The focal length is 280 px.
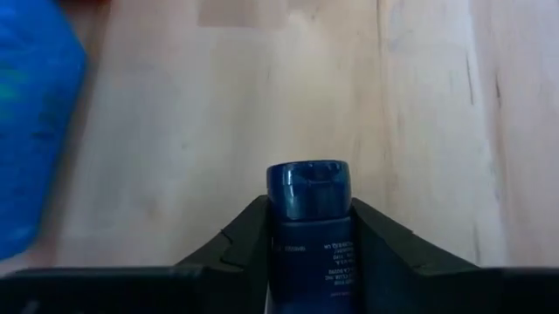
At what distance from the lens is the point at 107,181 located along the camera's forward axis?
11.8cm

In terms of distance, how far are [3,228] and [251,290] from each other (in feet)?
0.279

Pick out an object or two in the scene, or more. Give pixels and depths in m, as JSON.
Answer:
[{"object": "small dark blue bottle", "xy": [307, 188], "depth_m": 0.087}]

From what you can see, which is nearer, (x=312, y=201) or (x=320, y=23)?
(x=312, y=201)

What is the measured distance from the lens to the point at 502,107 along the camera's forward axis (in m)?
0.128

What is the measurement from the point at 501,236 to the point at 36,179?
18.1 cm

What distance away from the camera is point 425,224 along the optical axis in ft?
0.374

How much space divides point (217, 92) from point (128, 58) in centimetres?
4.7

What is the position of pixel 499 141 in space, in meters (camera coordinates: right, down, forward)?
(0.096, -0.008, 0.123)

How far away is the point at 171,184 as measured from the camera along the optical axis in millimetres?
118

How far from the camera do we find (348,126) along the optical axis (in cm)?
12.5

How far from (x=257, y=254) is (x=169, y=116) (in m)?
0.082

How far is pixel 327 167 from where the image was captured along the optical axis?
90mm

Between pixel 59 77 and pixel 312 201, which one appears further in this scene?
pixel 59 77

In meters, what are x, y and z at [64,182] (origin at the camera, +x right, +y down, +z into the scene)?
(-0.092, 0.010, 0.118)

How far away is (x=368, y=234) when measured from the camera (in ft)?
0.262

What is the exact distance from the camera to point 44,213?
114mm
